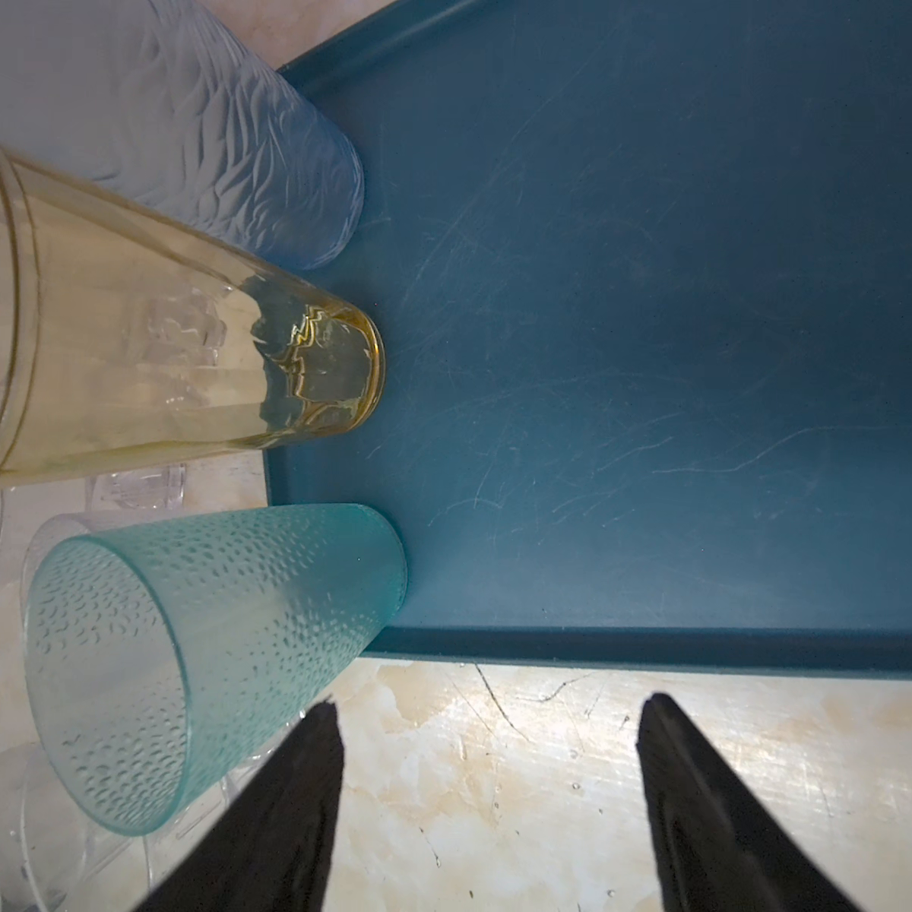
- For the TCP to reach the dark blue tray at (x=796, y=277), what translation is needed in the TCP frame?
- 104 mm to the right, 56 mm up and 121 mm forward.
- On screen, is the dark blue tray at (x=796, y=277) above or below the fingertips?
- Above.
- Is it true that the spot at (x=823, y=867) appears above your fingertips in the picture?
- No.
